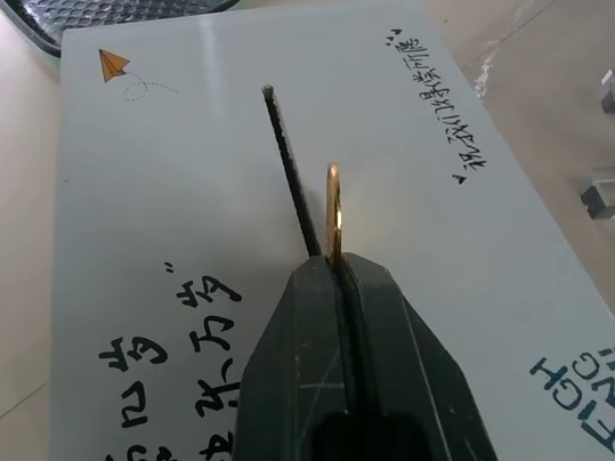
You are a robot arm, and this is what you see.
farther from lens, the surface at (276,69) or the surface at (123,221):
the surface at (276,69)
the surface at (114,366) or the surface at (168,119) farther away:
the surface at (168,119)
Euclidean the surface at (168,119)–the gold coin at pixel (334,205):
58 millimeters
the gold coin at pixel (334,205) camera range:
109 millimeters
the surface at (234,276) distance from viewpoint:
107 millimeters
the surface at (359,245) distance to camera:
112 millimeters
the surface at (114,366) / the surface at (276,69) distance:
98 millimeters
